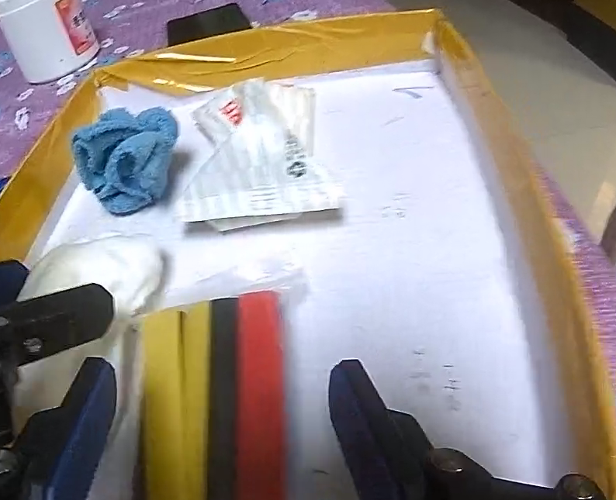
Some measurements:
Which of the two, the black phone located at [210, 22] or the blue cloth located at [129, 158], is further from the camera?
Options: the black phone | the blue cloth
the black phone
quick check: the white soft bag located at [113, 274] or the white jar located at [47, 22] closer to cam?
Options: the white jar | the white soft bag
the white soft bag
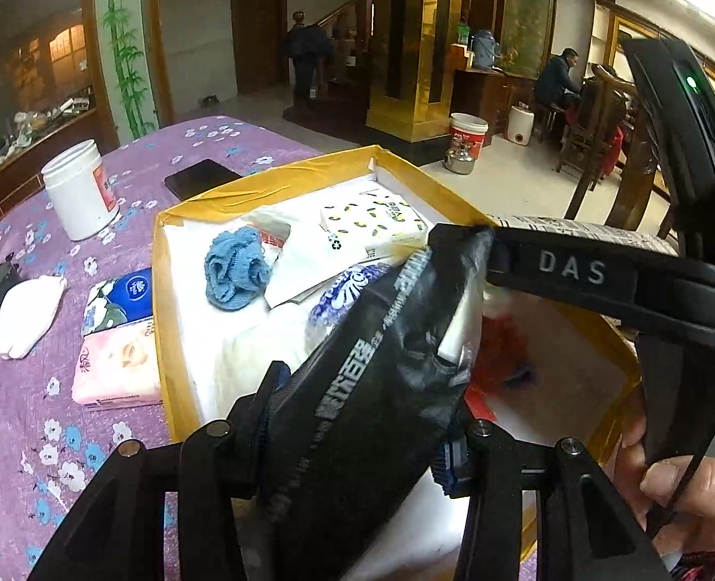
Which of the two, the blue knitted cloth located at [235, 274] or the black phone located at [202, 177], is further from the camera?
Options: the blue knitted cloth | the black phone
the black phone
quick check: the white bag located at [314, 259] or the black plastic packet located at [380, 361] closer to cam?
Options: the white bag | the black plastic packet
the black plastic packet
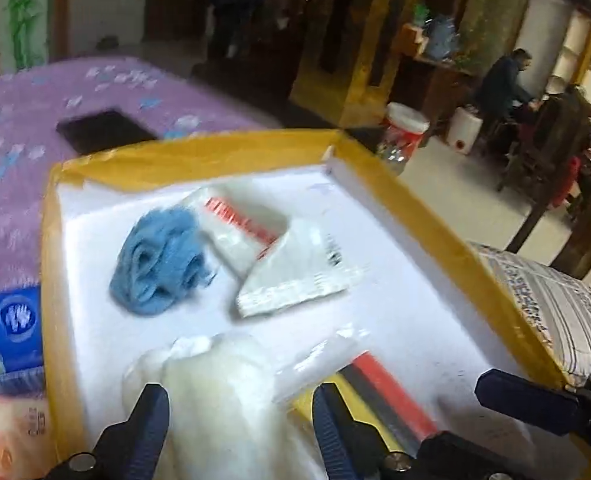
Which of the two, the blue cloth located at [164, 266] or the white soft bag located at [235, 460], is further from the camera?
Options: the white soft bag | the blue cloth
the blue cloth
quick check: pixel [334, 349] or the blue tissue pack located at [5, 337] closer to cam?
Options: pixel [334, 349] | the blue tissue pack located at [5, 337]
the blue tissue pack located at [5, 337]
